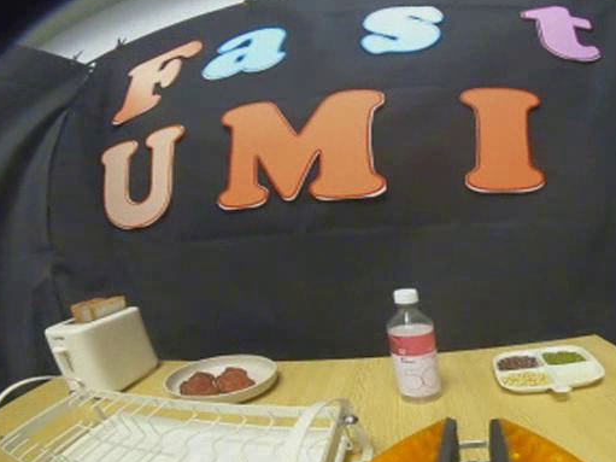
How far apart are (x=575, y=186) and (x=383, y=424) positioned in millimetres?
637

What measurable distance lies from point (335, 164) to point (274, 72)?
320 mm

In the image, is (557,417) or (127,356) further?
(127,356)

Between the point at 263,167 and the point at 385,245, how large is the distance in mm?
322

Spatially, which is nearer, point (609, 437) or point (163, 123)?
point (609, 437)

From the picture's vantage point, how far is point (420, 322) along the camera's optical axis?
47.9 centimetres

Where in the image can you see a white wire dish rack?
(186,452)

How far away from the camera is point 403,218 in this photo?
741mm

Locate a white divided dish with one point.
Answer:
(546, 369)

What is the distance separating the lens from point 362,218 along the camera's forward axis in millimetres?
763

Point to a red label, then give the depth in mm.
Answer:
[412, 346], 468 mm

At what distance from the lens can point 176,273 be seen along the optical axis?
0.88m

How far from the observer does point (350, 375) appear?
0.61 m

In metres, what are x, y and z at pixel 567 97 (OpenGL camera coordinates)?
(0.519, 0.364, -0.682)

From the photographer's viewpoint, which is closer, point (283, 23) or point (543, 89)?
point (543, 89)

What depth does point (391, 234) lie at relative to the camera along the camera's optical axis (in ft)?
2.44

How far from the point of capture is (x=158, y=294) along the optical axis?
889 millimetres

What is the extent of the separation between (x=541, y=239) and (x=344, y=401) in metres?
0.55

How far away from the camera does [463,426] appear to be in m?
0.37

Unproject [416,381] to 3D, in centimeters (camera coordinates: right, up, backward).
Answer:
(13.2, -22.5, -46.5)
